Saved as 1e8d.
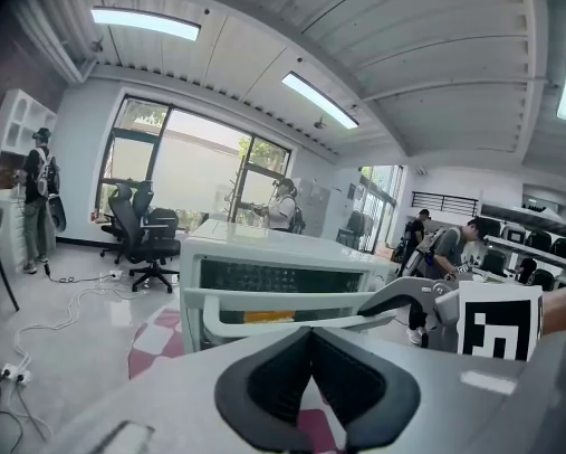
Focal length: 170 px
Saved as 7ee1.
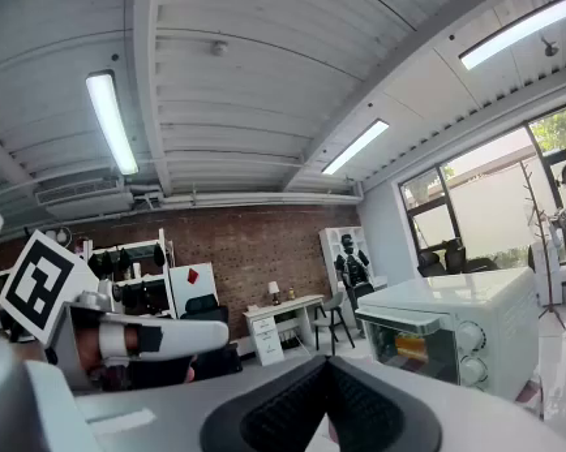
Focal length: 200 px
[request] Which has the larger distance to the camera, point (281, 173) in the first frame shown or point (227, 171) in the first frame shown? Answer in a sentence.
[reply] Given point (281, 173) in the first frame shown and point (227, 171) in the first frame shown, the farther one from the lens is point (281, 173) in the first frame shown.
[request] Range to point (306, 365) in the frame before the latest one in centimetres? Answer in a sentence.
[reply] Seen from the camera, point (306, 365) in the frame before the latest one lies at a depth of 8 cm.
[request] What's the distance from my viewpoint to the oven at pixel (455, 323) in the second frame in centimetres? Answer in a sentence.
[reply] From the lens, the oven at pixel (455, 323) in the second frame is about 22 cm away.
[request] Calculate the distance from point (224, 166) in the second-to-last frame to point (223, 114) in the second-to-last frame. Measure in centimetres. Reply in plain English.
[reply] Straight-line distance, point (224, 166) in the second-to-last frame to point (223, 114) in the second-to-last frame: 93 cm.
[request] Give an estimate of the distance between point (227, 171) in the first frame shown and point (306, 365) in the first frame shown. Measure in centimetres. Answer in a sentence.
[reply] Taking depth into account, point (227, 171) in the first frame shown and point (306, 365) in the first frame shown are 345 cm apart.
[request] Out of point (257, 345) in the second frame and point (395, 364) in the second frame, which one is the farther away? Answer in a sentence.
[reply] Of point (257, 345) in the second frame and point (395, 364) in the second frame, the more remote from the camera is point (257, 345) in the second frame.
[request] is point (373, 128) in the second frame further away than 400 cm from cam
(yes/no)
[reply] No
